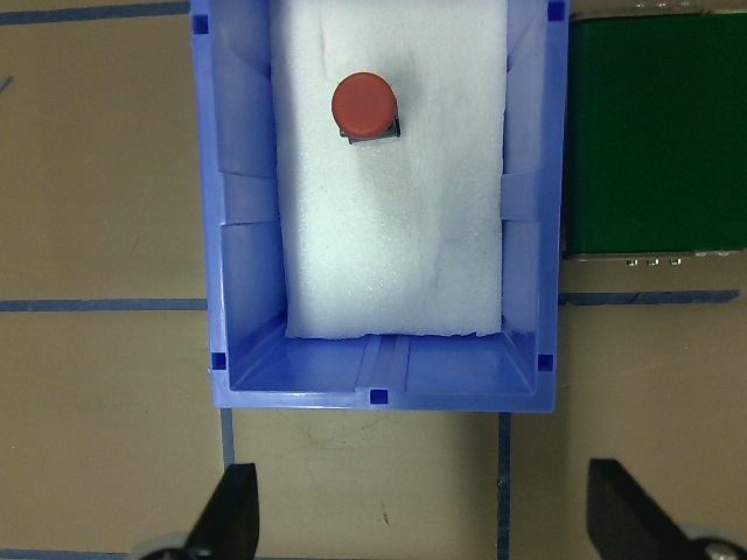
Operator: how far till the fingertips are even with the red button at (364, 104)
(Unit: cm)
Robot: 17.8 cm
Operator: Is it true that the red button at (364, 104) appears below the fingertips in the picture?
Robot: no
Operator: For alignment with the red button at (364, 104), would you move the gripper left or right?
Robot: left
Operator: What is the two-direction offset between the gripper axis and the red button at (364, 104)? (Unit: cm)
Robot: left 2.1 cm, up 14.4 cm
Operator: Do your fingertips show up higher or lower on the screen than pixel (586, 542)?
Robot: higher
